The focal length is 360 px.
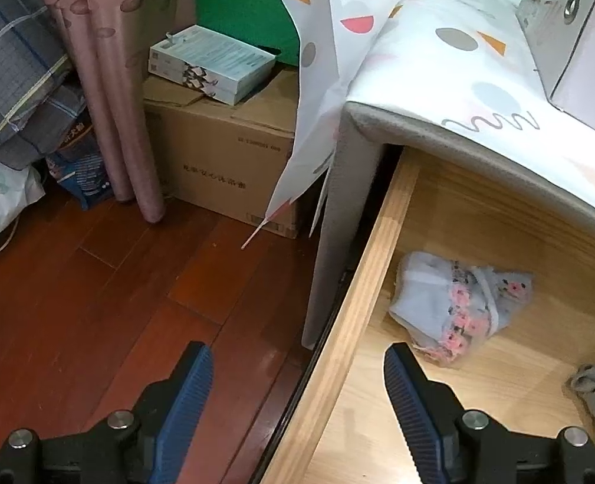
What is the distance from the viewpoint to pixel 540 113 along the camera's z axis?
6.37 inches

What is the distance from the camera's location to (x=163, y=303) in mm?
558

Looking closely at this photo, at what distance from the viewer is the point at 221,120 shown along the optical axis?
469 millimetres

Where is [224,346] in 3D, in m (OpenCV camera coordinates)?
(-0.111, 0.157, 0.526)

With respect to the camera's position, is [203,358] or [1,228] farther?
[1,228]

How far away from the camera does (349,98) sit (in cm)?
15.4

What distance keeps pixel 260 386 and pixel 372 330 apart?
1.059ft

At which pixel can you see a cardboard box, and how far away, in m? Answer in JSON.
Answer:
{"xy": [227, 162], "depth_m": 0.530}

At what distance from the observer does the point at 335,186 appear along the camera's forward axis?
19.6 centimetres

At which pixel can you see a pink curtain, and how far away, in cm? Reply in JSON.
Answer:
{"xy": [97, 20], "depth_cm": 28.8}

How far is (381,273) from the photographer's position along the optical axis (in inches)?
6.98

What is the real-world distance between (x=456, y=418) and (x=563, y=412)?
223mm

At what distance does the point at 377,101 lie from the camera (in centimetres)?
15.0

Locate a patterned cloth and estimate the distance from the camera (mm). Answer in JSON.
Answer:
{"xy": [451, 38], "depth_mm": 197}

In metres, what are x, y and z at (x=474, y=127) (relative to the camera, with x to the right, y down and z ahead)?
(0.080, -0.052, 0.144)

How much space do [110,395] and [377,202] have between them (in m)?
0.492

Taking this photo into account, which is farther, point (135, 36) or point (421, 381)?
point (135, 36)

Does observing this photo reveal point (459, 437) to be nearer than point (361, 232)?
Yes

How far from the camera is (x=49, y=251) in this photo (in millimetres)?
598

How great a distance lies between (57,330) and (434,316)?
0.598 metres

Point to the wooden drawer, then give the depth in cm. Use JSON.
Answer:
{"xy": [357, 316], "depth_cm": 16.2}
